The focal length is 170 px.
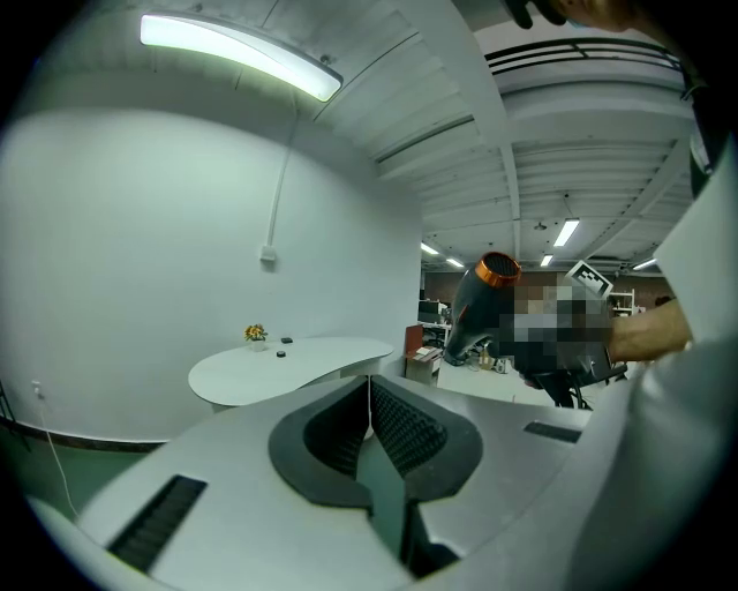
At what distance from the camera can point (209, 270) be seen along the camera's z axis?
2.463ft

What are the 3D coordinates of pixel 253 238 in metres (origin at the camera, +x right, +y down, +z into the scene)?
(-0.694, -0.332, 0.913)

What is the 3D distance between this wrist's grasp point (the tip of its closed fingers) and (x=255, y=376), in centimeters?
70.3

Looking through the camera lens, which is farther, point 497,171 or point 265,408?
point 497,171

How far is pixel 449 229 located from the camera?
332.2 centimetres

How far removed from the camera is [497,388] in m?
2.27

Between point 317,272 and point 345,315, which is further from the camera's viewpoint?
point 345,315

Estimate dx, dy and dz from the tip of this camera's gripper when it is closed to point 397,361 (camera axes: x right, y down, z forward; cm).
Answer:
(34.2, 77.9, 190.9)

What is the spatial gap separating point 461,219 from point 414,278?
175.9cm

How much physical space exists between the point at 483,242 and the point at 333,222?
411.4 centimetres

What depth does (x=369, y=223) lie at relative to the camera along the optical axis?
1.60 meters

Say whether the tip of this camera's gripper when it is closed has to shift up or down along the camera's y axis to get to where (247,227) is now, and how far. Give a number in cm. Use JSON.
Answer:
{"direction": "up", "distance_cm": 44.4}

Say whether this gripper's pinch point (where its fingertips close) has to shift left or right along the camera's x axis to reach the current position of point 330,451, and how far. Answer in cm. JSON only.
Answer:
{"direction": "left", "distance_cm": 2.6}

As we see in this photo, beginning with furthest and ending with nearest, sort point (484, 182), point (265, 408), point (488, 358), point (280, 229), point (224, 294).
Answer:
point (488, 358) > point (484, 182) > point (280, 229) > point (224, 294) > point (265, 408)

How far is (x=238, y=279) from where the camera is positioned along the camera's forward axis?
867 millimetres

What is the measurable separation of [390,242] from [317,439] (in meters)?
1.90

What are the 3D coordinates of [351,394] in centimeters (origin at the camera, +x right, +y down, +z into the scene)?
(-1.0, 5.6, 8.8)

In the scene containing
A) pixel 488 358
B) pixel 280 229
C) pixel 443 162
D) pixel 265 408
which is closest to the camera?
pixel 265 408

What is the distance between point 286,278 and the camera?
1082mm

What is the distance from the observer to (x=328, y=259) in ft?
4.28

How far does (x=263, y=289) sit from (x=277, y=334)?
303mm

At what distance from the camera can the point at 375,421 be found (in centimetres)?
9.7

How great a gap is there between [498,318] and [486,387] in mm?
3168

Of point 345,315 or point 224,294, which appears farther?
point 345,315

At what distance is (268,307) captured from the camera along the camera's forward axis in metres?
1.00

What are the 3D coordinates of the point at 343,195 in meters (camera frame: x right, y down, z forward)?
(-0.216, -0.837, 1.367)

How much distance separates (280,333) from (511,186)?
2.77 m
